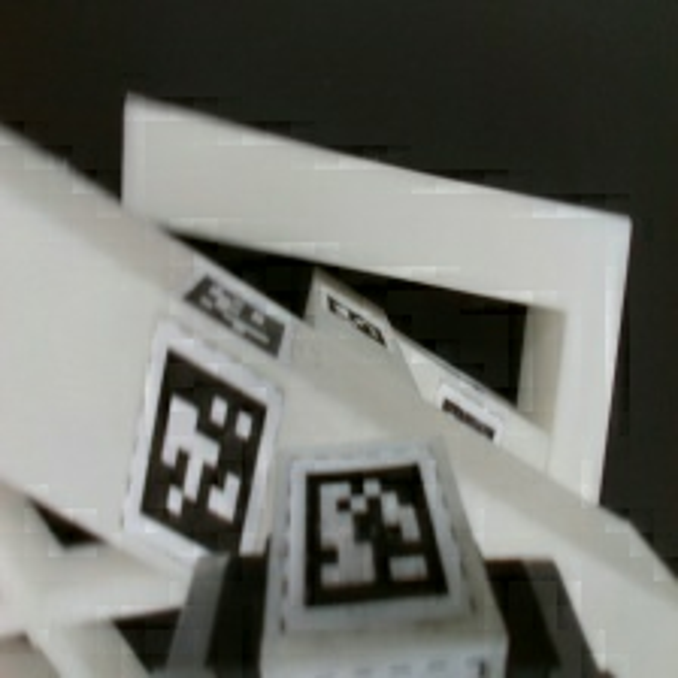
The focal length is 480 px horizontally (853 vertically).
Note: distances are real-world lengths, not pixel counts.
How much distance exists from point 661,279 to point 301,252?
15.1 centimetres

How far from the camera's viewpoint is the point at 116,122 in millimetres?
179

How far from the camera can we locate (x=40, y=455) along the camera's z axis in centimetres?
10.2

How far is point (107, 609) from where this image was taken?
119mm

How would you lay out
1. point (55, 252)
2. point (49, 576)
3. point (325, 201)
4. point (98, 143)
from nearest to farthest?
1. point (55, 252)
2. point (49, 576)
3. point (325, 201)
4. point (98, 143)

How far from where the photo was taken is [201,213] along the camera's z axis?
15.6 centimetres

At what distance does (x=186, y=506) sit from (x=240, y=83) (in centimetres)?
10.6

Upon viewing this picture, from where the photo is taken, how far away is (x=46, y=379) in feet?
0.332

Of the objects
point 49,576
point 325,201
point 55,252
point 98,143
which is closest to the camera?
point 55,252

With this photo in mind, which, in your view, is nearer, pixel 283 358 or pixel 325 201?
pixel 283 358

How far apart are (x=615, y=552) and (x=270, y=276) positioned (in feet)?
0.407

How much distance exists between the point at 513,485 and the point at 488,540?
1.2 cm

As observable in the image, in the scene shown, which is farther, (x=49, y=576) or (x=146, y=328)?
(x=49, y=576)

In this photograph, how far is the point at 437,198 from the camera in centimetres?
16.2

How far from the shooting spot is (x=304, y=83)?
182 mm

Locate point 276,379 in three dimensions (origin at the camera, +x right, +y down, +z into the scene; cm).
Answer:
(-1.4, 0.6, 10.2)

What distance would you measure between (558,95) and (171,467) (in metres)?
0.164

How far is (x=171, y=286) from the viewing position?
10.3 cm

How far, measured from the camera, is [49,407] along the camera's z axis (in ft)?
0.333

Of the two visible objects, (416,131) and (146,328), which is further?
(416,131)

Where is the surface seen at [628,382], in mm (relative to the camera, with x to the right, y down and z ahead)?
(120, 12, 204)

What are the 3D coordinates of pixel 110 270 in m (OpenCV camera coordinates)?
(-0.048, -0.007, 0.099)
